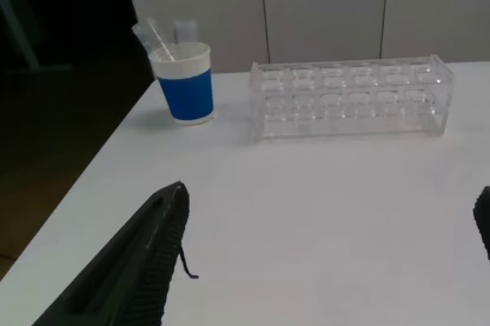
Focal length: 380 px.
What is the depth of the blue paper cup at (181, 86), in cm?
49.9
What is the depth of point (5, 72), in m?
2.890
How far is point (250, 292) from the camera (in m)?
0.306
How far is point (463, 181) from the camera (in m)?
0.400
